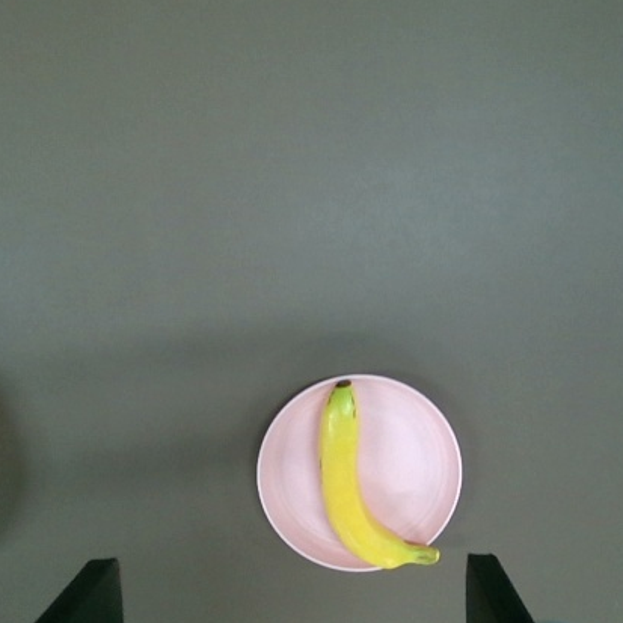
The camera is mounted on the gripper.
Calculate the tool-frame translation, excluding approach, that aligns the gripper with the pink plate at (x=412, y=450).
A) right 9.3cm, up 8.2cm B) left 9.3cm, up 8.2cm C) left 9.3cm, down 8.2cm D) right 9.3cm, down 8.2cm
D) right 9.3cm, down 8.2cm
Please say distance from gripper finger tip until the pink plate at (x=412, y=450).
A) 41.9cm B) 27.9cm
A) 41.9cm
